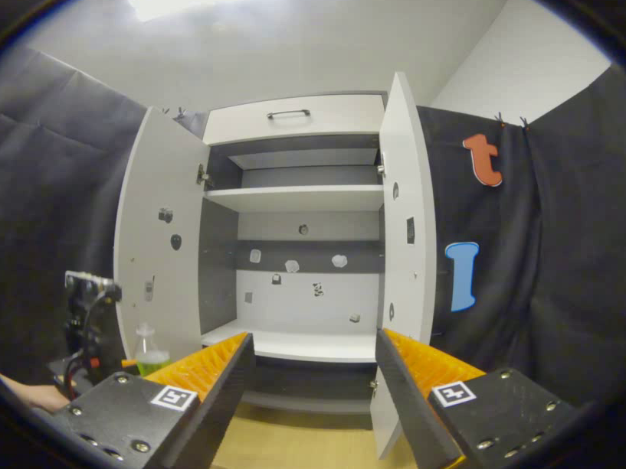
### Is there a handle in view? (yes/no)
yes

